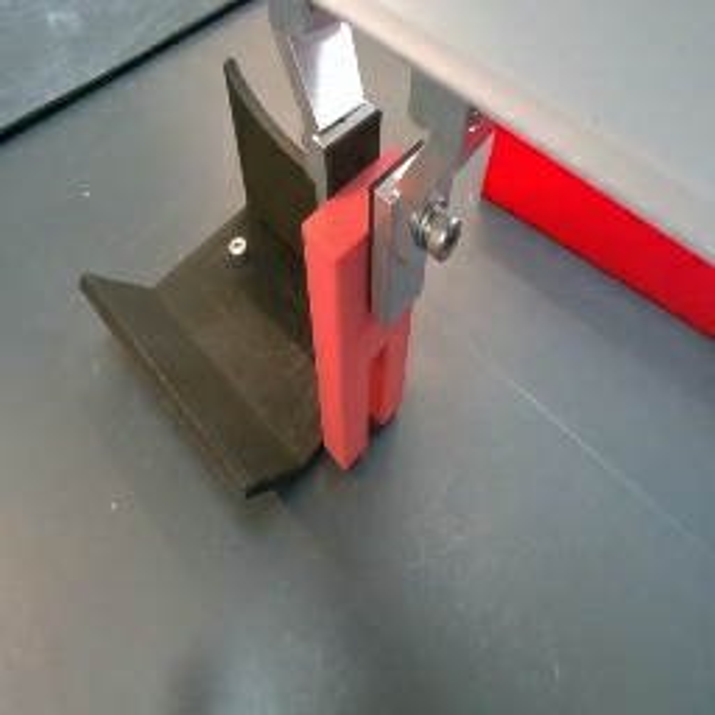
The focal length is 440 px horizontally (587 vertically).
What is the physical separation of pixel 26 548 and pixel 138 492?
0.048 m

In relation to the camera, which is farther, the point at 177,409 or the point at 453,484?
the point at 453,484

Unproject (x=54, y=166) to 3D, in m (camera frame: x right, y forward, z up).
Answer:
(-0.202, 0.295, 0.098)

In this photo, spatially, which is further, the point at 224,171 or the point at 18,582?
the point at 224,171

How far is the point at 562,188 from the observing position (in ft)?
0.816

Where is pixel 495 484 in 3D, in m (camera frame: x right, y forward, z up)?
(0.068, 0.203, -0.044)

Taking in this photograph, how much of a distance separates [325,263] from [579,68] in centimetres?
8.4

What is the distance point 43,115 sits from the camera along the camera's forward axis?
317 millimetres

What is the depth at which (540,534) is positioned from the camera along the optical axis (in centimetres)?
19.2

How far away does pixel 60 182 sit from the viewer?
288 mm

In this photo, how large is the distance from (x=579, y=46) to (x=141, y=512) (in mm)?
203

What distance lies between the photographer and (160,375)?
0.597 ft

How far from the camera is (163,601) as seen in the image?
0.590 ft

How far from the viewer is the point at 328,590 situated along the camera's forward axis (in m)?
0.182

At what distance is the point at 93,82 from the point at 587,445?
0.387 m

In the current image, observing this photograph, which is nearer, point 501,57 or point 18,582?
point 501,57

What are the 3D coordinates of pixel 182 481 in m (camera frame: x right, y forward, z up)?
(-0.077, 0.202, -0.043)

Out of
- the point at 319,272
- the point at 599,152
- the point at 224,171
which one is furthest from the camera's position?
the point at 224,171

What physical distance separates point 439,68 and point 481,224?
210mm

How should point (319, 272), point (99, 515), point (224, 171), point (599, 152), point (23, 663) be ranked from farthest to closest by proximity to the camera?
point (224, 171) > point (99, 515) > point (23, 663) > point (319, 272) > point (599, 152)

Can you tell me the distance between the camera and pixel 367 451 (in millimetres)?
209

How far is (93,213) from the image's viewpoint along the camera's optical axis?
276 mm

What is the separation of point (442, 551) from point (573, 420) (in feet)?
0.284
